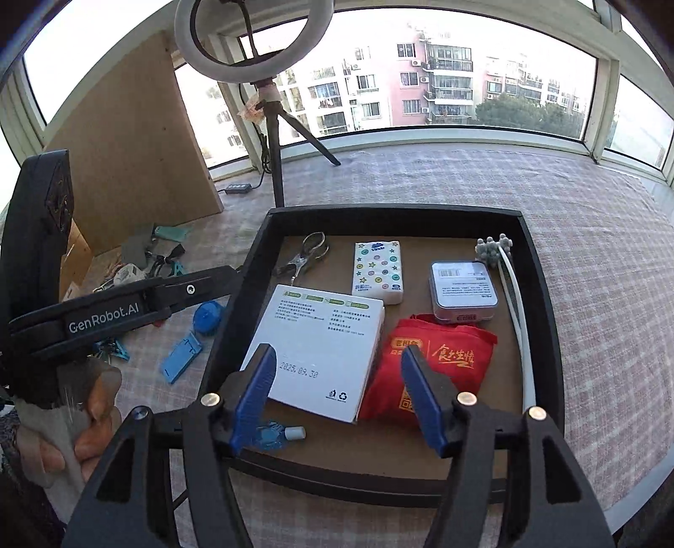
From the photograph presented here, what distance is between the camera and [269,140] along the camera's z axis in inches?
14.19

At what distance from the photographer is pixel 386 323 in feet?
0.897

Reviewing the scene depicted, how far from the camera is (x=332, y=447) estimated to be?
21.2 cm

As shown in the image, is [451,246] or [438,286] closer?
[438,286]

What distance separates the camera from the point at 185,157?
1.251ft

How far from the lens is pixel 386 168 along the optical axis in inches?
17.38

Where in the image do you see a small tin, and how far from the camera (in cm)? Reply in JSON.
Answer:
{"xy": [464, 291], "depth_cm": 23.8}

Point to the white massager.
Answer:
[516,304]

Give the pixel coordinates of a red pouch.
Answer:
(434, 363)

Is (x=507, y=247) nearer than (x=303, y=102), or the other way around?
(x=507, y=247)

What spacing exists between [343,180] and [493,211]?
26.5 centimetres

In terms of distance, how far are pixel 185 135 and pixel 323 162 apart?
0.282m

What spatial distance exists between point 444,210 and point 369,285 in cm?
13.5

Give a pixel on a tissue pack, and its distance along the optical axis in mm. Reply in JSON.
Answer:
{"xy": [377, 270], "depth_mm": 281}

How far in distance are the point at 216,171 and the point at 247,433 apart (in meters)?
0.633

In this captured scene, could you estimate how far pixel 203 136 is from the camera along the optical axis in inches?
19.07

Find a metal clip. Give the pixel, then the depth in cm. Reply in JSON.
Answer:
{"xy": [306, 255], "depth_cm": 33.2}

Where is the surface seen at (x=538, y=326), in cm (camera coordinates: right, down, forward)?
(20.7, 4.7, 20.5)

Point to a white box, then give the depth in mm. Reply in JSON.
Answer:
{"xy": [320, 337], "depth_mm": 241}

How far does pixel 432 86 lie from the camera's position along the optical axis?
402 mm

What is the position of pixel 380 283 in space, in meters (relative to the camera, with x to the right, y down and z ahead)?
(0.045, 0.003, 0.271)

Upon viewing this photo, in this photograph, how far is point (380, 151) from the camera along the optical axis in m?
0.483

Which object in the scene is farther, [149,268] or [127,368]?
[149,268]
